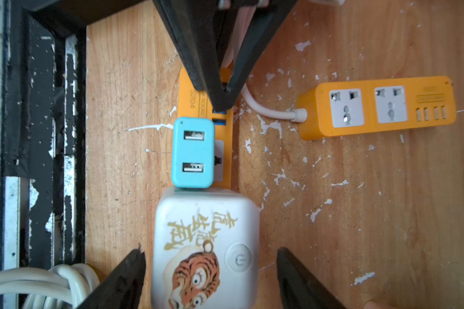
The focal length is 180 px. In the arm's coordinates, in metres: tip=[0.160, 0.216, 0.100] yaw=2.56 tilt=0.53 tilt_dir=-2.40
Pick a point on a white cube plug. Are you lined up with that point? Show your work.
White cube plug: at (205, 248)
Where the gripper would land: (211, 258)
Error right in the image: about -0.003 m
Error up in the image: about 0.009 m
Image right, in the arm's axes = (cos(yaw), sin(yaw)) = (cos(2.56), sin(2.56)) = (-0.836, 0.549)
Image up, in the arm's axes = (-sin(yaw), cos(yaw)) = (-0.549, -0.836)
Move = error right * image right + error up * image up = -0.003 * (-0.836, 0.549) + 0.009 * (-0.549, -0.836) = (-0.002, -0.009) m
New position = tip + move = (0.160, 0.216) + (-0.002, -0.009) = (0.158, 0.207) m
Distance to move = sqrt((-0.002)^2 + (-0.009)^2) = 0.009 m
Lined up (within 0.02 m)? 0.009 < 0.02, so yes
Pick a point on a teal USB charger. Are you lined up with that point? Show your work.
Teal USB charger: at (193, 152)
Where the gripper would land: (211, 258)
Error right in the image: about -0.009 m
Error up in the image: about 0.054 m
Image right, in the arm's axes = (cos(yaw), sin(yaw)) = (cos(2.56), sin(2.56)) = (-0.836, 0.549)
Image up, in the arm's axes = (-sin(yaw), cos(yaw)) = (-0.549, -0.836)
Move = error right * image right + error up * image up = -0.009 * (-0.836, 0.549) + 0.054 * (-0.549, -0.836) = (-0.022, -0.050) m
New position = tip + move = (0.160, 0.216) + (-0.022, -0.050) = (0.138, 0.166) m
Distance to move = sqrt((-0.022)^2 + (-0.050)^2) = 0.055 m
Lined up (within 0.02 m)? 0.055 >= 0.02, so no
